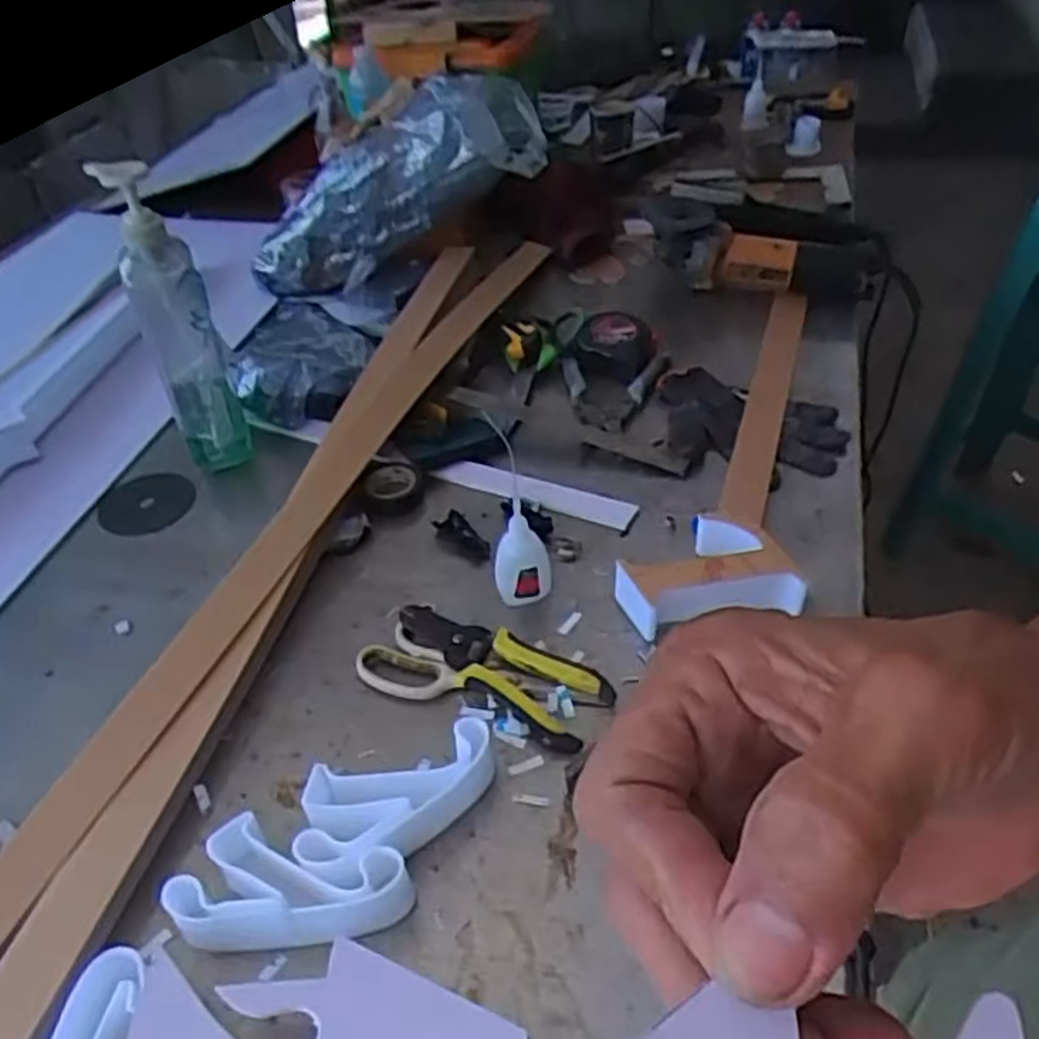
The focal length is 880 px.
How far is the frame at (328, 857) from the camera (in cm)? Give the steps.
Endpoints: (159, 894), (490, 785)
Real span ≈ 21.6 cm
Span in the image = √((490 - 159)² + (894 - 785)²) = 348 px
Depth = focal length · real span / span in the image = 880 · 21.6 / 348 = 54.6 cm
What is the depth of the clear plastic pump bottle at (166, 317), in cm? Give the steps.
Endpoints: (116, 161), (234, 467)
Real span ≈ 29.6 cm
Span in the image = √((234 - 116)² + (467 - 161)²) = 328 px
Depth = focal length · real span / span in the image = 880 · 29.6 / 328 = 79.4 cm
